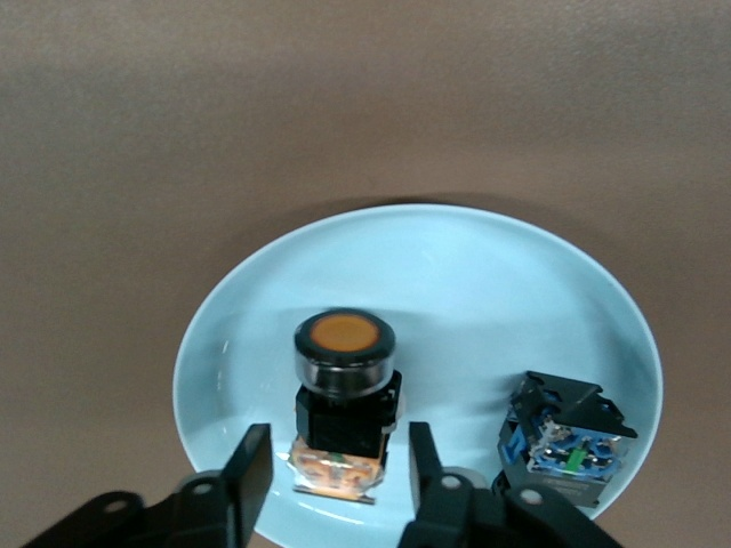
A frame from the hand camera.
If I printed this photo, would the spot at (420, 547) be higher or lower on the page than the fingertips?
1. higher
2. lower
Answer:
2
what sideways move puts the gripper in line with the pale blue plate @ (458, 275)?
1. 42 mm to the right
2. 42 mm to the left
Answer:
1
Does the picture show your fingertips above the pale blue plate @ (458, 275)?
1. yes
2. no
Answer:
2
